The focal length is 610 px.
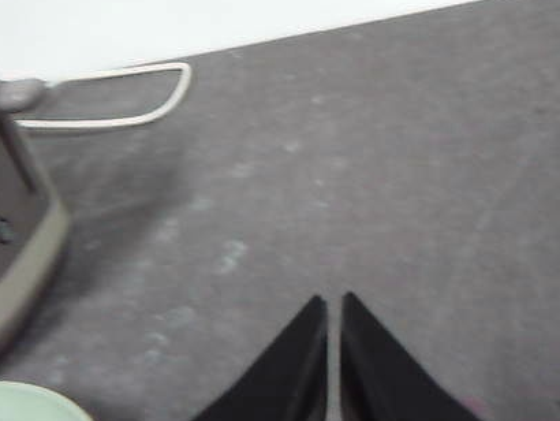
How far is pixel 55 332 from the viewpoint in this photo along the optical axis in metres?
0.364

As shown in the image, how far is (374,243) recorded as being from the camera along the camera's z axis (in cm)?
35.8

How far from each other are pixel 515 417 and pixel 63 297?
267 millimetres

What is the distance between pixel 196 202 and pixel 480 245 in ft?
0.673

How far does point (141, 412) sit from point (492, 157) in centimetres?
26.2

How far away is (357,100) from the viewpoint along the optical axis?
525 mm

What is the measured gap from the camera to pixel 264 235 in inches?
15.42

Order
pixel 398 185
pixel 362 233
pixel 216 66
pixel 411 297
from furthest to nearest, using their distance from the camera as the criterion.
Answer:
1. pixel 216 66
2. pixel 398 185
3. pixel 362 233
4. pixel 411 297

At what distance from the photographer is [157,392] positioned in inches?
12.10

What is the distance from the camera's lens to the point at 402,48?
23.70 inches

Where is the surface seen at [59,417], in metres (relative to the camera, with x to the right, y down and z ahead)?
(-0.093, 0.088, 0.280)

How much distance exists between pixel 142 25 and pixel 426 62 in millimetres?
342

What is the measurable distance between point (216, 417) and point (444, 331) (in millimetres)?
229

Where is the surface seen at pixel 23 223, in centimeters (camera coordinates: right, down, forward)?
(-14.3, 0.7, 36.1)

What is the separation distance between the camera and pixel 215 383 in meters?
0.303

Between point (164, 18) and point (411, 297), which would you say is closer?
point (411, 297)

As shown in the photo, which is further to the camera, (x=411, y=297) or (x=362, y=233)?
(x=362, y=233)

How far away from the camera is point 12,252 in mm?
349

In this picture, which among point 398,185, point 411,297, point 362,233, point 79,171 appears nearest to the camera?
point 411,297

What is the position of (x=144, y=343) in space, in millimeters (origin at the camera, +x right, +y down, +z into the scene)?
(-71, 70, 338)

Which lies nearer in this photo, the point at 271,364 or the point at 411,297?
the point at 271,364

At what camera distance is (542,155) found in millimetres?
390
